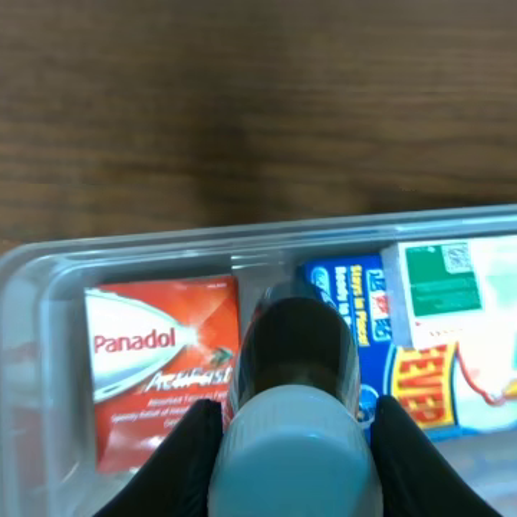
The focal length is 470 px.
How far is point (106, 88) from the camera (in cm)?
25.8
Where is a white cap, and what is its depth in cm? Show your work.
Pixel: (296, 471)
Opposite edges: (220, 450), (369, 450)
Apparent size = 369 - 220 = 149 px
Actual size ≈ 2.4 cm
Depth = focal length × actual size / apparent size = 470 × 2.4 / 149 = 7.6 cm
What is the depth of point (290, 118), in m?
0.28
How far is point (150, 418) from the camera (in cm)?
21.2
